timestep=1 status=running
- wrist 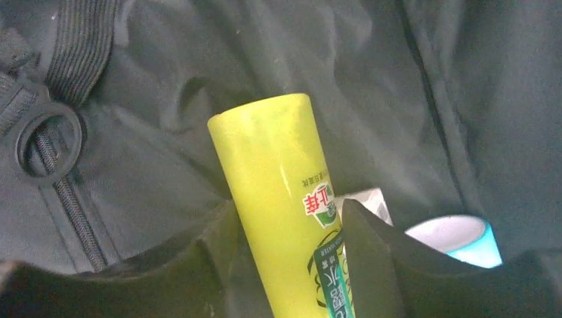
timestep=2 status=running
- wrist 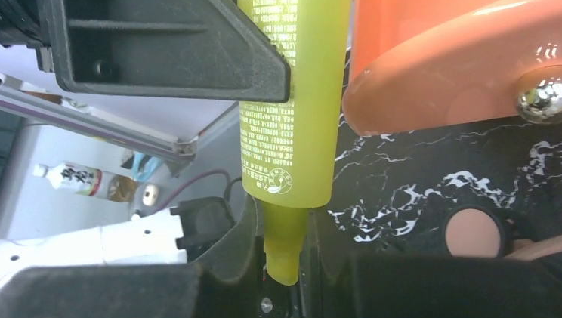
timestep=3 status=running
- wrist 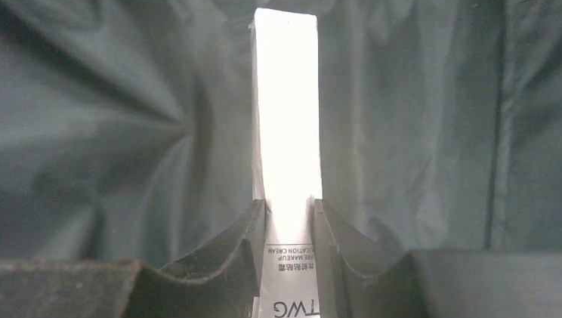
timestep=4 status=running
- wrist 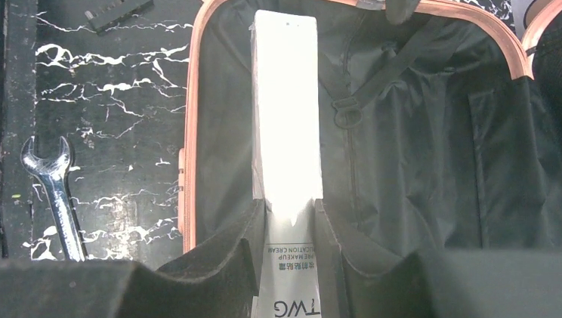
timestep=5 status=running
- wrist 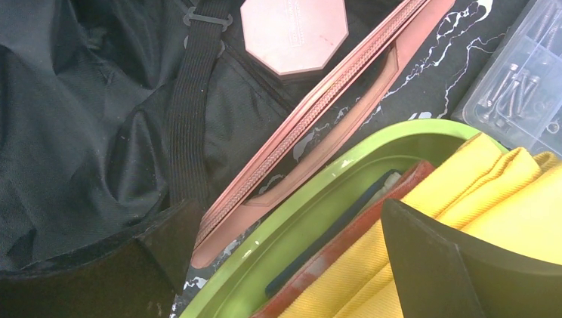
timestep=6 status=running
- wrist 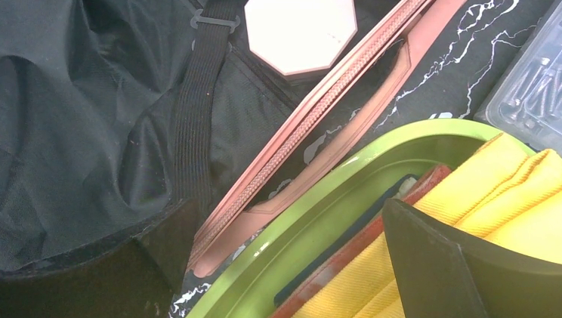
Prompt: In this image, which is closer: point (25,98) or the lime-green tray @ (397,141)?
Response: The lime-green tray @ (397,141).

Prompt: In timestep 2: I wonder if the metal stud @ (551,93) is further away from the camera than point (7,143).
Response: Nope.

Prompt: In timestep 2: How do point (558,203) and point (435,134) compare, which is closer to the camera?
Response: Point (558,203).

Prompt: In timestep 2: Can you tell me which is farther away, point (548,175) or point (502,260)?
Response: Point (548,175).

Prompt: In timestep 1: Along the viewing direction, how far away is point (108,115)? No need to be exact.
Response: Roughly 6 in.

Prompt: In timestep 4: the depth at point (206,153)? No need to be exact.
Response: Roughly 13 in.

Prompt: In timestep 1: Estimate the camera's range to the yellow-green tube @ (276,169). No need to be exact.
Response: Roughly 5 in.

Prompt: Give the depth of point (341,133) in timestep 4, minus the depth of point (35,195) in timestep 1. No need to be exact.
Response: 11 in.

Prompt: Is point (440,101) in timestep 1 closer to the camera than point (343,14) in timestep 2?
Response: Nope.

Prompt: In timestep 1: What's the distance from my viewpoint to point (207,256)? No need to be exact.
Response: Roughly 4 in.

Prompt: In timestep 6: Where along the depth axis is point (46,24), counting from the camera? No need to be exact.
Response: Roughly 10 in.

